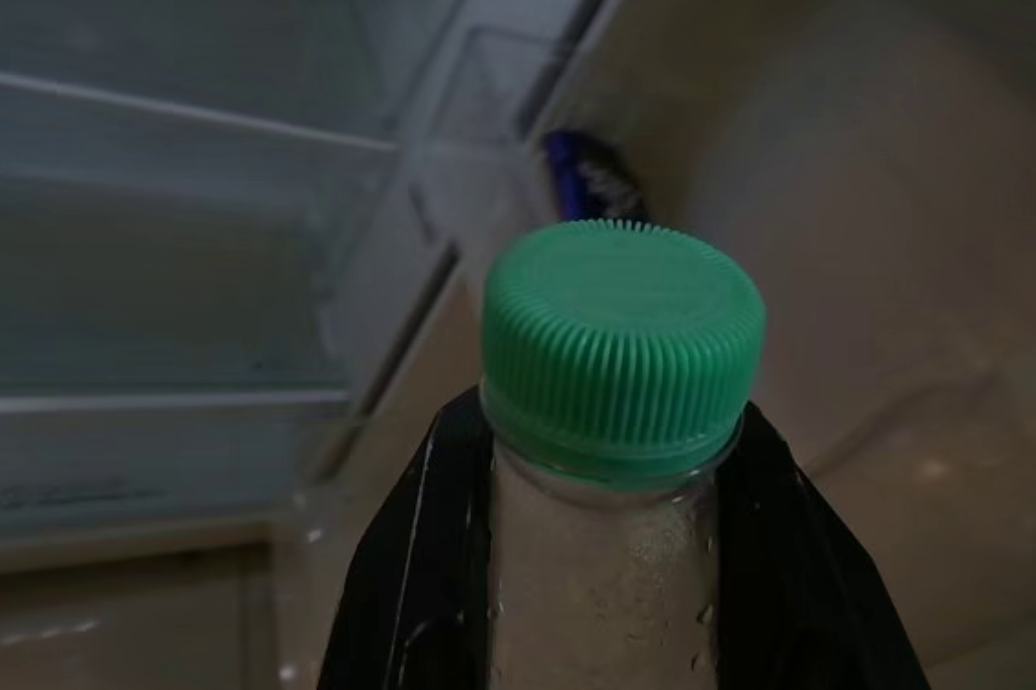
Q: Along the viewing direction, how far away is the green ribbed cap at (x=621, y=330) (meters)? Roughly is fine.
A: I'd say 0.07 m.
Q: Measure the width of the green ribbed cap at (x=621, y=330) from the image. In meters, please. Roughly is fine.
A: Something like 0.03 m.
